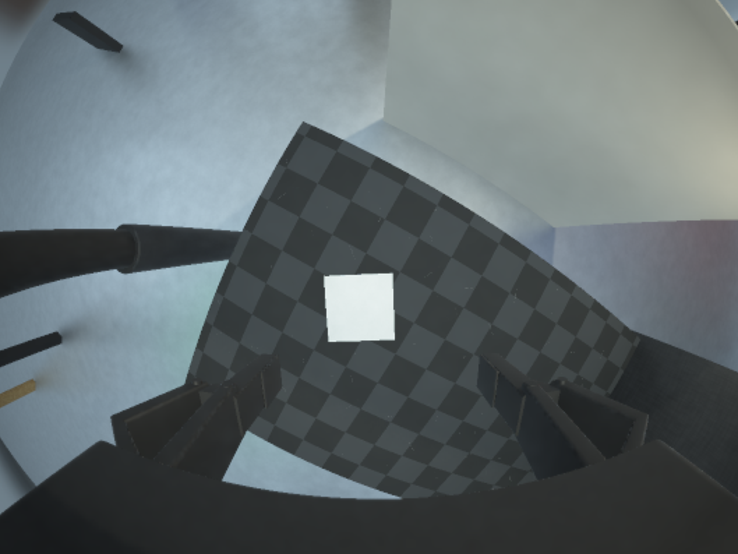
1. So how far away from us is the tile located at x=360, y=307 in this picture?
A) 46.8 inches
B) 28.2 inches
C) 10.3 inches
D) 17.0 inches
D
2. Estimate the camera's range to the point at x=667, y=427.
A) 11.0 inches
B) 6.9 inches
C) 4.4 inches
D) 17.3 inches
A
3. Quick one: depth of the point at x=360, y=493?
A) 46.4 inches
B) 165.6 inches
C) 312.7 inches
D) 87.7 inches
A
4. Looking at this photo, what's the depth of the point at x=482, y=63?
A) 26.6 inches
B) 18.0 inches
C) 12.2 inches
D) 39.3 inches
B
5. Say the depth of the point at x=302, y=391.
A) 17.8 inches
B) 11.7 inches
A
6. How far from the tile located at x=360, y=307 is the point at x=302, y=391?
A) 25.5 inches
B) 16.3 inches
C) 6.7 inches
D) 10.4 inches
C
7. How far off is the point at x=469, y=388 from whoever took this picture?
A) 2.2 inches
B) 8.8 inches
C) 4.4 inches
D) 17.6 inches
D
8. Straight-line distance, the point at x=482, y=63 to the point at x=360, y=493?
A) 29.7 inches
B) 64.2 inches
B
